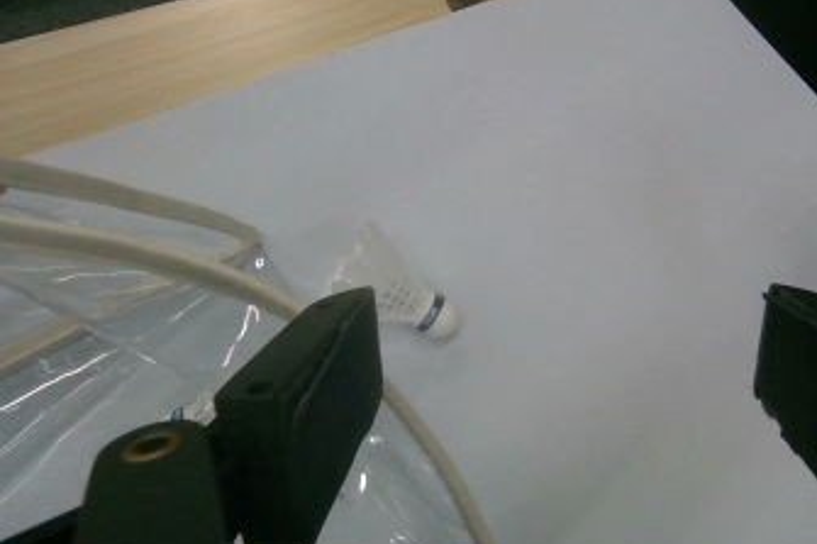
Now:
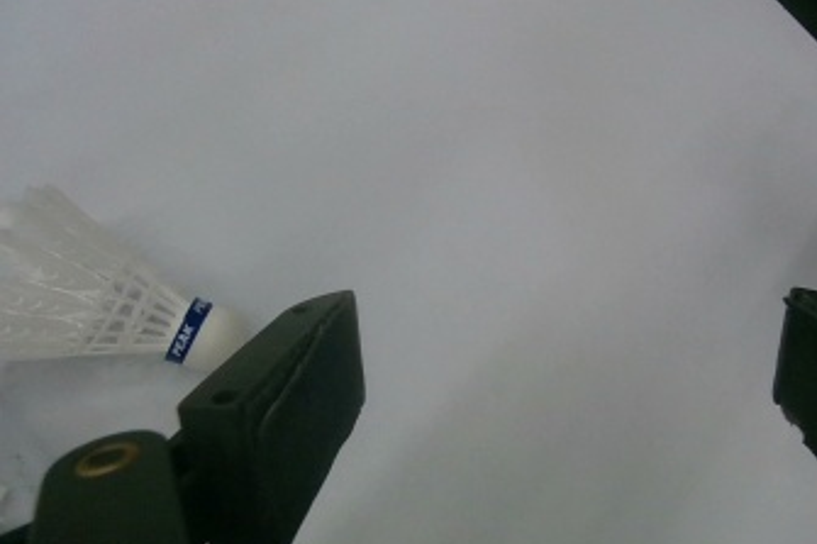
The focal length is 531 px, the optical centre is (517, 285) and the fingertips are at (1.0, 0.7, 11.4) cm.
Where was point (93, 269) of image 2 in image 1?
[384, 269]
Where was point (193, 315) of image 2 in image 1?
[437, 301]
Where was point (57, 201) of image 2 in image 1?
[374, 228]
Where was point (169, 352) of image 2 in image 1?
[422, 323]
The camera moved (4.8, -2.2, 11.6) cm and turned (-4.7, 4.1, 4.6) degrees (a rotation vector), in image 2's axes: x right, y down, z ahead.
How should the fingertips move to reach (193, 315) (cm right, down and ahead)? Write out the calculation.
Match in image 1: (437, 301)
Lens distortion: small
Without the rotation = (437, 301) rotated by (4.7, -4.1, -4.6) degrees = (397, 265)
Parallax in x = 397 - 193 = 204 px
Pixels from centre = 397 - 517 = -120 px
Depth = (focal length * move right - pixels from centre * move ahead) / parallax = (531 * 4.8 - (-120) * 11.6) / 204 = (2548.8 - (-1392)) / 204 = 3940.8 / 204 = 19.3 cm
Right of the camera = (x - centre x) * depth / focal length = (193 - 517) * 19.3 / 531 = -11.8 cm
Down from the camera = (y - centre y) * depth / focal length = (315 - 285) * 19.3 / 531 = 1.1 cm
From the fingertips = (right, down, depth) - fingertips = (-11.8, 1.1, 19.3) - (1.0, 0.7, 11.4) = (-12.8, 0.4, 7.9) cm
Between the fingers? no
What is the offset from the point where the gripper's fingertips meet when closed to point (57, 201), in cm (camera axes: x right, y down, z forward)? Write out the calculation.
Match in image 1: (374, 228)
Lens distortion: small
Without the rotation = (374, 228) rotated by (4.7, -4.1, -4.6) degrees = (324, 195)
Parallax in x = 324 - 57 = 267 px
Pixels from centre = 324 - 517 = -193 px
Depth = (focal length * move right - pixels from centre * move ahead) / parallax = (531 * 4.8 - (-193) * 11.6) / 267 = (2548.8 - (-2238.8)) / 267 = 4787.6 / 267 = 17.9 cm
Right of the camera ≈ -15.7 cm
Down from the camera ≈ -2.9 cm
From the fingertips = (right, down, depth) - fingertips = (-15.7, -2.9, 17.9) - (1.0, 0.7, 11.4) = (-16.7, -3.6, 6.5) cm
Between the fingers? no
